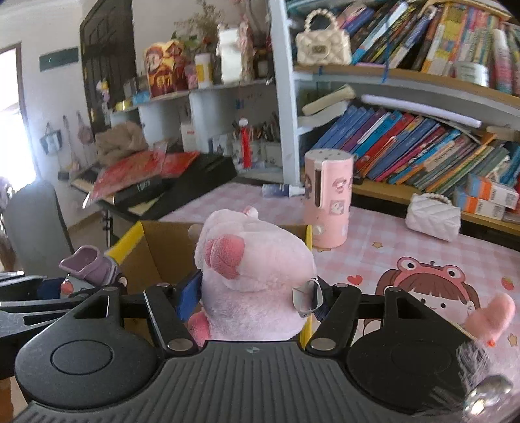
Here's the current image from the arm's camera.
With view-space z negative in front of the camera, would the small bottle located at <281, 190> or the white quilted purse have a z of smaller magnitude? Answer the small bottle located at <281, 190> or the white quilted purse. Format: JSON

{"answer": "the white quilted purse"}

If detections are sorted by top-left-origin y in ascending order, which comes first, the small bottle located at <281, 190> or the pink plush toy? Format: JSON

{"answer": "the small bottle"}

Which direction, left or right in the image, do you nudge the pink plush toy to move it farther from the white quilted purse? Format: JSON

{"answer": "left"}

Would a camera move just long enough to touch the white quilted purse be too short to touch the toy car? Format: JSON

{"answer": "no"}

Excluding the object nearer the left edge of the view, which one remains, the pink plush toy or the white quilted purse? Format: JSON

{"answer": "the white quilted purse"}

If a printer prints this photo starting from its bottom edge, which of the pink plush toy or the small bottle located at <281, 190> gets printed first? Format: JSON

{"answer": "the pink plush toy"}

